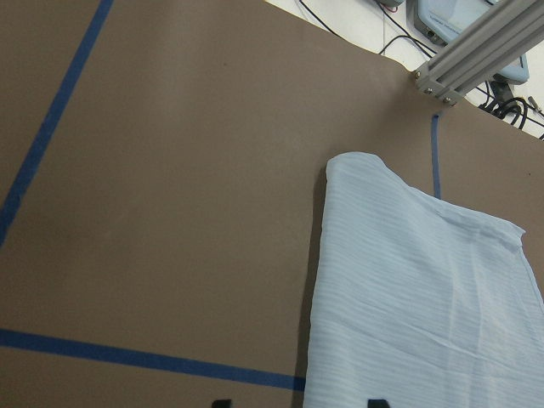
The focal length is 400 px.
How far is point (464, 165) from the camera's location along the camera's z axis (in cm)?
50.9

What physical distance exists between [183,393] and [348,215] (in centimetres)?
22.0

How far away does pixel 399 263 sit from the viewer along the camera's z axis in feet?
1.313

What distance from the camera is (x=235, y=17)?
16.89 inches

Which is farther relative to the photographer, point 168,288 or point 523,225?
point 523,225

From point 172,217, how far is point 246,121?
12.5 centimetres

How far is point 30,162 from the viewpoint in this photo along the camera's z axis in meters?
0.286

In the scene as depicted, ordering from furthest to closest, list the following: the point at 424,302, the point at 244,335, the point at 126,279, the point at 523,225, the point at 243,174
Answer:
the point at 523,225, the point at 424,302, the point at 243,174, the point at 244,335, the point at 126,279

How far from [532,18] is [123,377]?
1.649ft

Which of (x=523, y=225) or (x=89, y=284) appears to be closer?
(x=89, y=284)

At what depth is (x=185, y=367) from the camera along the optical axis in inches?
11.09

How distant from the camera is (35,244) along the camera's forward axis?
269mm

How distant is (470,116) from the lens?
55.5cm

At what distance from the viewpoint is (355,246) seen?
0.385 m

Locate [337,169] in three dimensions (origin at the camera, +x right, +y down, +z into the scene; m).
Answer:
(0.067, -0.038, 0.407)

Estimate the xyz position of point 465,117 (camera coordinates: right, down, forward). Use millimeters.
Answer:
(268, -123, 548)

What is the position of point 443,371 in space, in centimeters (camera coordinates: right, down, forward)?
(16.1, 15.6, 37.3)

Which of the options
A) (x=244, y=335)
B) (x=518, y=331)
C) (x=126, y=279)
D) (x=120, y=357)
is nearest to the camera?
(x=120, y=357)

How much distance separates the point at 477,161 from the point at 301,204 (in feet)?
0.950

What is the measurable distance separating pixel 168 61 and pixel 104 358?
261 mm

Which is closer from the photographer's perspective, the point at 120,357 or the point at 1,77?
the point at 120,357

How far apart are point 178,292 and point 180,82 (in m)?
0.193

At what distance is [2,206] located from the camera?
0.882ft
